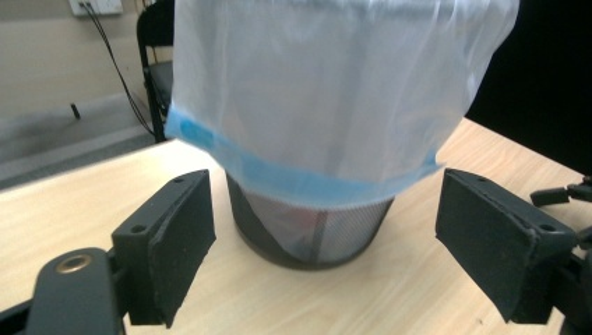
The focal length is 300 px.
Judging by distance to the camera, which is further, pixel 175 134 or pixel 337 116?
pixel 175 134

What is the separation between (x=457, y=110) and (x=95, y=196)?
41.9 cm

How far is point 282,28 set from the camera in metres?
0.151

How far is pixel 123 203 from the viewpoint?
0.383 m

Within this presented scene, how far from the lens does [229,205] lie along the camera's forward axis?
0.397 meters

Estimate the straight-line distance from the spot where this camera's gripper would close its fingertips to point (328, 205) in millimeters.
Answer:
109

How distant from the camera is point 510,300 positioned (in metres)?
0.071

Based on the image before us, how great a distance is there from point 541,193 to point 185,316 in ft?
1.586

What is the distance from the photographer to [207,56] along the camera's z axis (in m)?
0.191

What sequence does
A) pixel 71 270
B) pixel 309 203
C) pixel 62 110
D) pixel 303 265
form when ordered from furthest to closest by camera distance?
pixel 62 110, pixel 303 265, pixel 309 203, pixel 71 270

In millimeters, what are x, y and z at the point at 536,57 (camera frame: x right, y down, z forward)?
(863, -395, 1079)

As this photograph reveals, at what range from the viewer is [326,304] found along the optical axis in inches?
12.06

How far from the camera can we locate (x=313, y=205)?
21.9 centimetres

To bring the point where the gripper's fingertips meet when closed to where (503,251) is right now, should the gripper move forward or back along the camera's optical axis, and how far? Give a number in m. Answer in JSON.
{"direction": "back", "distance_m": 0.040}

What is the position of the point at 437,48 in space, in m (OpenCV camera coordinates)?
(0.074, -0.063, 0.158)

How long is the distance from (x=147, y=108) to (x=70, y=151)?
0.392 meters

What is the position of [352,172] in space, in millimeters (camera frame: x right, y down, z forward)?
(37, 3, 202)

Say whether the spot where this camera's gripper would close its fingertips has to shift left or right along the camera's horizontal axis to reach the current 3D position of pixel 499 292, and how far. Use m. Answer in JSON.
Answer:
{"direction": "right", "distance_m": 0.041}

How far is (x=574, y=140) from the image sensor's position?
1.075 meters

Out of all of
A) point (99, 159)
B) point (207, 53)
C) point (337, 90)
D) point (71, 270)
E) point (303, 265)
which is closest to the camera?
point (71, 270)

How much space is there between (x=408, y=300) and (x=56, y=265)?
1.075 ft

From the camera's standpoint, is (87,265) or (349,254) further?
(349,254)

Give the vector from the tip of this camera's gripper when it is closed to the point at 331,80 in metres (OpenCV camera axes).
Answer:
(0.009, -0.054, 0.048)

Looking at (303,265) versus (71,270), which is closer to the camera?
(71,270)

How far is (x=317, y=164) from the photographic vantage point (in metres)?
0.197

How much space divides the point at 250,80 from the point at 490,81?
1.361 m

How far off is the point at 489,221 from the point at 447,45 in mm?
119
